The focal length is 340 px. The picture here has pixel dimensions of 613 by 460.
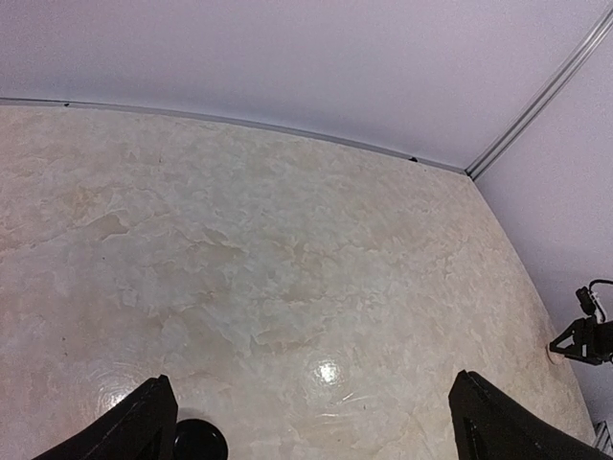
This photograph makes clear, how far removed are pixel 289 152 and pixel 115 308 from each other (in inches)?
12.98

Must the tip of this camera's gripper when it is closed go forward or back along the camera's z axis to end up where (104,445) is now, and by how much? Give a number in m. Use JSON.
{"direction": "back", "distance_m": 0.038}

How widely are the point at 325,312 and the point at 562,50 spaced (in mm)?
775

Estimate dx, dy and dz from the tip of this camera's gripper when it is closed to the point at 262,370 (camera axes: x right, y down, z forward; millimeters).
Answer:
(-41, 73, 187)

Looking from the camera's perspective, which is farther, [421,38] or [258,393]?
[421,38]

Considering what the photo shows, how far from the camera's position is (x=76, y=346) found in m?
0.216

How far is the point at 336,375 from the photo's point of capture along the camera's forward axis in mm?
310

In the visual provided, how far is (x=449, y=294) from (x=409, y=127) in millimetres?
357

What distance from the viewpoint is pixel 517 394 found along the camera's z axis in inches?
15.90

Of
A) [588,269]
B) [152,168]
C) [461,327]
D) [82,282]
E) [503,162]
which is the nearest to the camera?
[82,282]

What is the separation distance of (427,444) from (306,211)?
1.034 feet

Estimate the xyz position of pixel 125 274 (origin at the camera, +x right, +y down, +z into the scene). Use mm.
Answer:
(-164, 40, 274)

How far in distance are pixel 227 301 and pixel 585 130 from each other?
0.813m

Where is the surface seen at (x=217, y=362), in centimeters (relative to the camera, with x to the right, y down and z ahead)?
(-7.7, 11.3, 26.8)

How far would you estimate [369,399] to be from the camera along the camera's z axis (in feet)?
1.011

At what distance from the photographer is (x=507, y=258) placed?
63.2 centimetres

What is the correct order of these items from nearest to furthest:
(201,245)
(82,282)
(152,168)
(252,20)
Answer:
1. (82,282)
2. (201,245)
3. (152,168)
4. (252,20)

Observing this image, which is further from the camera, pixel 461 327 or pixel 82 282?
pixel 461 327

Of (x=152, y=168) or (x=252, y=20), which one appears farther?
(x=252, y=20)

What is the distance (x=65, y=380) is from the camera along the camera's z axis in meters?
0.196

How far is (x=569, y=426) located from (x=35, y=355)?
2.524 feet

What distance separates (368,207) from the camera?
0.499 metres

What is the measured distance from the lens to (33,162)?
28.3 centimetres

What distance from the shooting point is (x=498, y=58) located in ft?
1.769

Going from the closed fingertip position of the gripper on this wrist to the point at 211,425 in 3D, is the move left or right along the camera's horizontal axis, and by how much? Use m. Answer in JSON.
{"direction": "left", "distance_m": 0.074}

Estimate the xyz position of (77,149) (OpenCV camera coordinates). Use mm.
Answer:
(-268, -95, 323)

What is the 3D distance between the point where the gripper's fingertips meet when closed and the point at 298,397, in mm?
210
